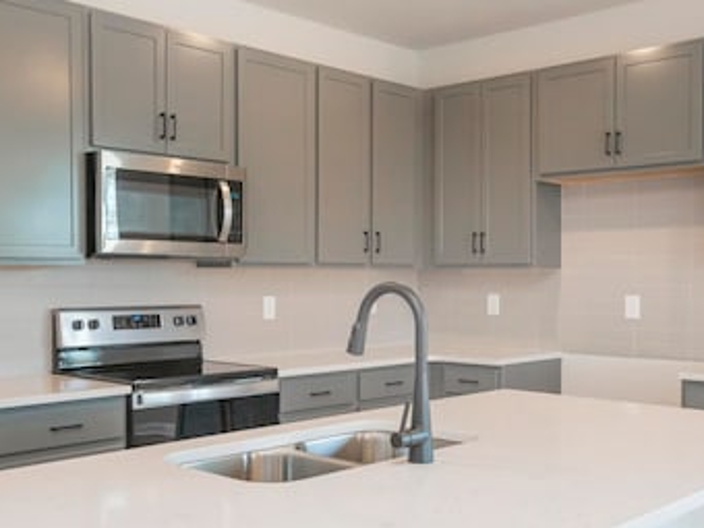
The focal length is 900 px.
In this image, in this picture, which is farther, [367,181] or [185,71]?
[367,181]

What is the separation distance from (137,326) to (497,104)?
212 centimetres

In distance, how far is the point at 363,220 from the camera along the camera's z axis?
4560mm

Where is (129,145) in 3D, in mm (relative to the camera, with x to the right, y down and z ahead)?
(-874, -461, 3566)

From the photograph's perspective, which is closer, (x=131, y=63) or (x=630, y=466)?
(x=630, y=466)

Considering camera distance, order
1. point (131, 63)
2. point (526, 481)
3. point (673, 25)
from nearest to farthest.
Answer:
point (526, 481), point (131, 63), point (673, 25)

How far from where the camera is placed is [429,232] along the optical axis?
4.94 metres

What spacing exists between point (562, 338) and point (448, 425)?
8.52 feet

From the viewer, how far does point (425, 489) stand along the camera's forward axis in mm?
1563

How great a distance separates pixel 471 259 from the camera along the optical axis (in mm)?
4731

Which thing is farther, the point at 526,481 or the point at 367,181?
the point at 367,181

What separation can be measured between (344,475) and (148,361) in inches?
94.6

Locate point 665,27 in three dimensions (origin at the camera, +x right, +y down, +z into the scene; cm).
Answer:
(148, -111, 427)

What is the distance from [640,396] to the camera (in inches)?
169

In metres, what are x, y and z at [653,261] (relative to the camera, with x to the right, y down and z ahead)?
(1.46, -0.01, 4.33)

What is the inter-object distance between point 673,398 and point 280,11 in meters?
2.69

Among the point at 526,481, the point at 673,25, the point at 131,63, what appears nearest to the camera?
the point at 526,481

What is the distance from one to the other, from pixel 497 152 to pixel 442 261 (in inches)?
26.0

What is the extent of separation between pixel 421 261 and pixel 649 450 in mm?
3106

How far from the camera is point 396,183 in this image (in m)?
4.74

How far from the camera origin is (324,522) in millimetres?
1358

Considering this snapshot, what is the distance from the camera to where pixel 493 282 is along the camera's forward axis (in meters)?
5.00

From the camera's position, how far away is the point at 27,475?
66.8 inches
